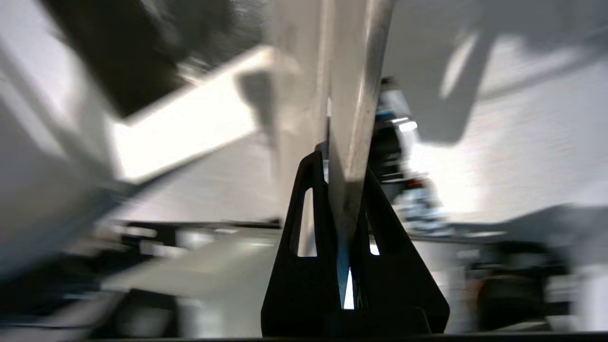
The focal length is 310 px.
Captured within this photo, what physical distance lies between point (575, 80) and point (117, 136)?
0.691 m

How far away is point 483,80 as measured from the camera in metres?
0.317

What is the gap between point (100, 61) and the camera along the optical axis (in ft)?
1.899

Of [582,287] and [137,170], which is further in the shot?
[137,170]

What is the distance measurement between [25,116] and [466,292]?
828mm

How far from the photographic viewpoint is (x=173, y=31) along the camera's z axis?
44.6 centimetres

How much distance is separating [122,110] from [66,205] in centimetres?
25.7

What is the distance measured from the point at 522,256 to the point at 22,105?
0.874 metres

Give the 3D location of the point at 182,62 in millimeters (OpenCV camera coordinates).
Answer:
(-184, -166, 463)

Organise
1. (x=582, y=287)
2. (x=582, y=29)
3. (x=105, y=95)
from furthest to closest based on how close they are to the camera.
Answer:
(x=105, y=95) > (x=582, y=287) > (x=582, y=29)

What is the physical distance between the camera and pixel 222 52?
0.428 m

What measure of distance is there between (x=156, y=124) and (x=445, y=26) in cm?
46.4

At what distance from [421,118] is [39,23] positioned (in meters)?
0.647

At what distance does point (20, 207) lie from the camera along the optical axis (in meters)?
0.601

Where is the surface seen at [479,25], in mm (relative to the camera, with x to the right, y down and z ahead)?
(171, -143, 297)

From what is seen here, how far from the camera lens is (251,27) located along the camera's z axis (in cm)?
39.3

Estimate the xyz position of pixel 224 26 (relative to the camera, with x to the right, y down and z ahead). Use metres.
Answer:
(-0.106, -0.194, 0.408)

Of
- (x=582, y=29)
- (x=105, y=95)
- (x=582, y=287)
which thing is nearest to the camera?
(x=582, y=29)

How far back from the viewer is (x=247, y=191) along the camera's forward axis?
0.538 m

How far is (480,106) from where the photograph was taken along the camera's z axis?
0.328 meters

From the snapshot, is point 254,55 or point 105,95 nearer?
point 254,55

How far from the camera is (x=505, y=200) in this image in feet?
1.176

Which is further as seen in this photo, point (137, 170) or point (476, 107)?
point (137, 170)
